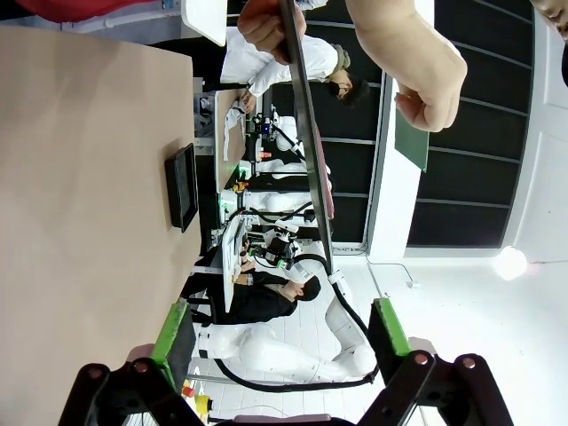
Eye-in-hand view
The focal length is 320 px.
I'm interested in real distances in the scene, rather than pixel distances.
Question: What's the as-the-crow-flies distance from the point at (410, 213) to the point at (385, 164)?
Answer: 3.2 feet

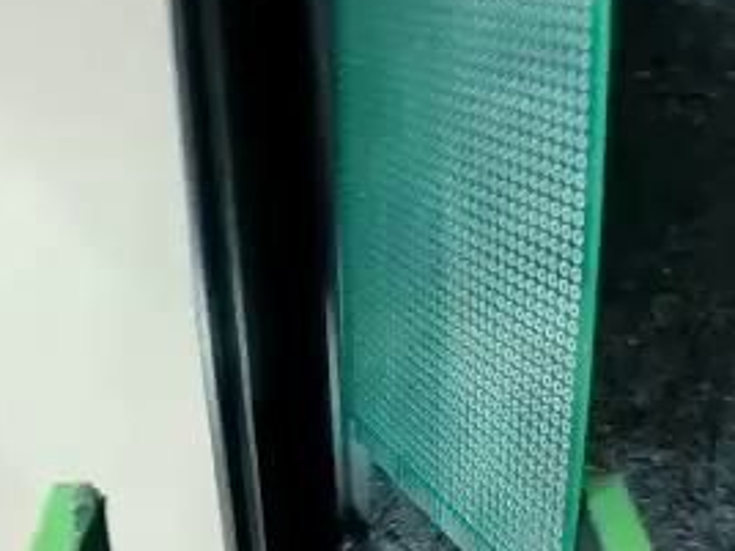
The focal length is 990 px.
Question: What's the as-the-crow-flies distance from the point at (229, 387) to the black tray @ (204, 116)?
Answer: 0.2 feet

